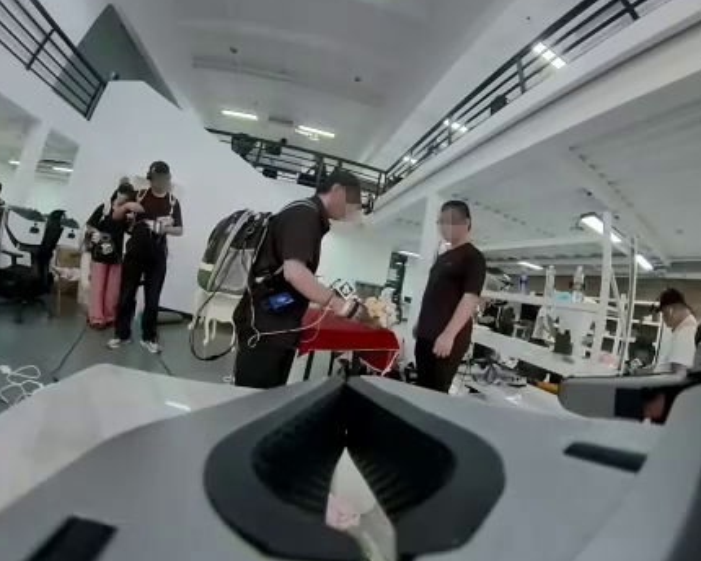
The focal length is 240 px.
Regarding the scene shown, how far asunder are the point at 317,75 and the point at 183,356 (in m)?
6.98

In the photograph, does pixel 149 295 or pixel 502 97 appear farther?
pixel 502 97

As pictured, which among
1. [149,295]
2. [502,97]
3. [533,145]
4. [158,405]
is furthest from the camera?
[502,97]

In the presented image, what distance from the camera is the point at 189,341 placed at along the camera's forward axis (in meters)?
2.58

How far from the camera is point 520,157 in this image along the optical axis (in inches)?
72.86

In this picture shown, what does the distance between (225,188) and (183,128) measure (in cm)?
127.8

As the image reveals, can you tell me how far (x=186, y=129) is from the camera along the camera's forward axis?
3013mm

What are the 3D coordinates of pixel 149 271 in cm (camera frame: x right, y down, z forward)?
(-202.9, -5.9, 206.1)

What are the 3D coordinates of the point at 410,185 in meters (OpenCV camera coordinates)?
(0.971, -1.537, 3.739)

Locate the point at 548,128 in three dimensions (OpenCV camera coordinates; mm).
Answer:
(1593, -1180, 1434)

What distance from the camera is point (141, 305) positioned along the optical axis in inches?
104.83

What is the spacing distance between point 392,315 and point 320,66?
6581 millimetres

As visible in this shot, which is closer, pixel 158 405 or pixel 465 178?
pixel 158 405

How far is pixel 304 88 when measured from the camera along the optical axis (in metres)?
5.78

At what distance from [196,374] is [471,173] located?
345.0 cm

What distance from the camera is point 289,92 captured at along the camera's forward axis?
19.454ft

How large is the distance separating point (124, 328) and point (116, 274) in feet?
2.04

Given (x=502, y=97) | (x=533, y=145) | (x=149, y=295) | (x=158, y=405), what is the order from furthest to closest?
(x=502, y=97), (x=149, y=295), (x=533, y=145), (x=158, y=405)

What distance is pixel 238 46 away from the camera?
13.902 ft

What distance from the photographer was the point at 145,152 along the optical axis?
2.80 metres

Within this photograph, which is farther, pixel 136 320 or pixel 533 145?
pixel 136 320

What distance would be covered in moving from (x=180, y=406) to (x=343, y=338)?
1.21 m

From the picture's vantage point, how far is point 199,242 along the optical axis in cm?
329.2
